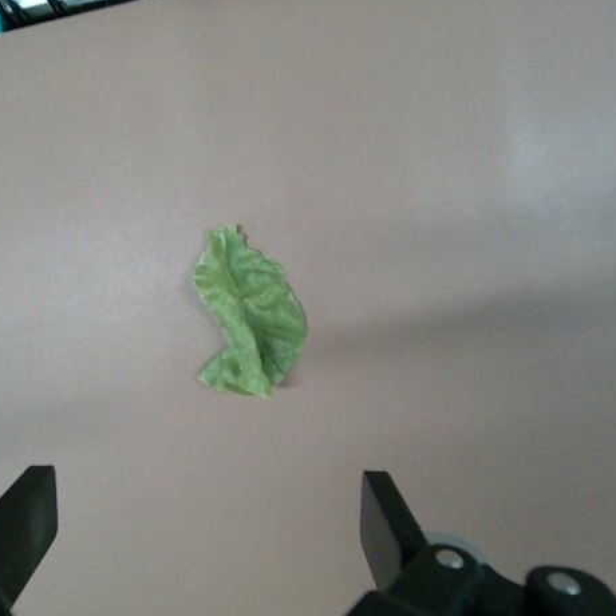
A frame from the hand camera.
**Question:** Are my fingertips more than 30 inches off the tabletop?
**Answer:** no

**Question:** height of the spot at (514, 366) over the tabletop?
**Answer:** 0.0 inches

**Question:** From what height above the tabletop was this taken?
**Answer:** 17.3 inches

